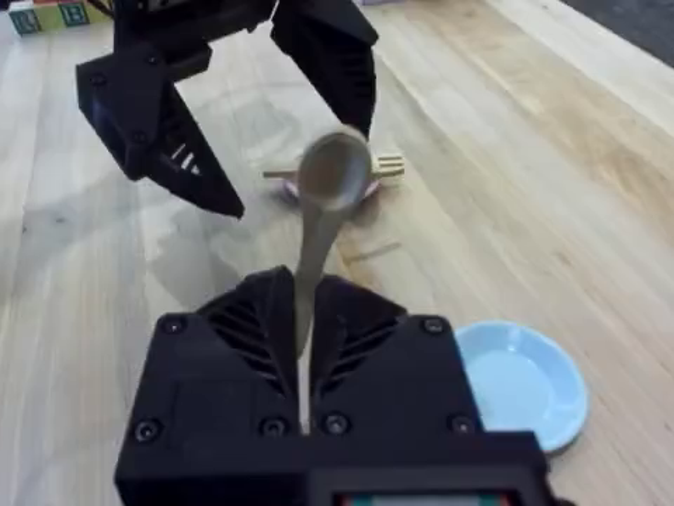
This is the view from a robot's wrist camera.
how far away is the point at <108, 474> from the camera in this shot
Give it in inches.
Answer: 10.3 in
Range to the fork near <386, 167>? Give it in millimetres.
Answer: 409 mm
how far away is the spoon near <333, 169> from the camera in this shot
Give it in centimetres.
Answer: 17.4 cm
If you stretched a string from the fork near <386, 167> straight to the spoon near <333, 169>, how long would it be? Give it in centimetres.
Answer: 24.2 cm
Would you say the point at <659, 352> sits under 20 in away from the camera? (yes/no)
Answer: yes
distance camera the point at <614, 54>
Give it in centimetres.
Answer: 57.5 cm
